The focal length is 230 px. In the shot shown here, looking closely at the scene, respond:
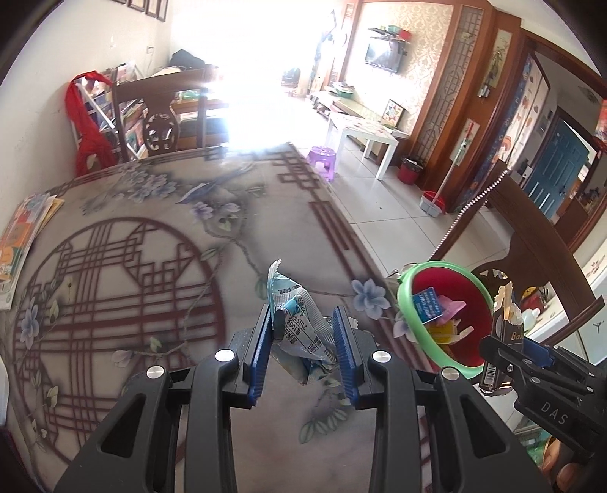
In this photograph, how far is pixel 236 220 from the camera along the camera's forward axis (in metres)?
0.37

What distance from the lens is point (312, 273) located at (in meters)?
0.33

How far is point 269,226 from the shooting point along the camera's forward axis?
374mm

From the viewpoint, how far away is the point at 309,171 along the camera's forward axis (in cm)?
51.0

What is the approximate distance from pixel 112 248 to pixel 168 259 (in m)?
0.12

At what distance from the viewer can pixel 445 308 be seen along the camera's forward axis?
15.77 inches

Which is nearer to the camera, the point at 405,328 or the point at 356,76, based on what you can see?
the point at 405,328

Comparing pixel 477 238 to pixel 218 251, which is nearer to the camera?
pixel 218 251

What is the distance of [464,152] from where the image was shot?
5.263 ft

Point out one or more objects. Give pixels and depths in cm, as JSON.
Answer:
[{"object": "crumpled wrapper", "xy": [300, 322], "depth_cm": 10.7}]

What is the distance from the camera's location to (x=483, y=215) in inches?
87.41

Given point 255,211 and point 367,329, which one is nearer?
point 367,329

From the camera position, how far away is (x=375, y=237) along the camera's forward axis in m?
1.54

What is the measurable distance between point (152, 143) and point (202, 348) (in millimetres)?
885

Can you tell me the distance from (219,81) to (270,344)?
3.56 metres

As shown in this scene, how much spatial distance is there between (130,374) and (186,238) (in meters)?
0.22

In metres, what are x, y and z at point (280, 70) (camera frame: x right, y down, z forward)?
(-0.453, -3.692, 3.572)

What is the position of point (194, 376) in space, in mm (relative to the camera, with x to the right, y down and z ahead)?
(-36, 40, 64)
